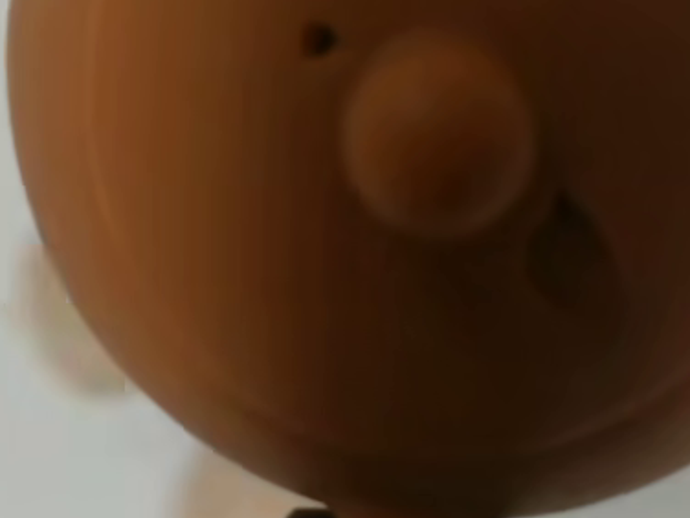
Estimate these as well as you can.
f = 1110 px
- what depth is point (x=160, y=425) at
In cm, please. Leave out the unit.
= 36.8
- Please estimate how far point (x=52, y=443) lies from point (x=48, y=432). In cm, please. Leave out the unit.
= 0.4
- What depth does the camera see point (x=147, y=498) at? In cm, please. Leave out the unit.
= 38.0
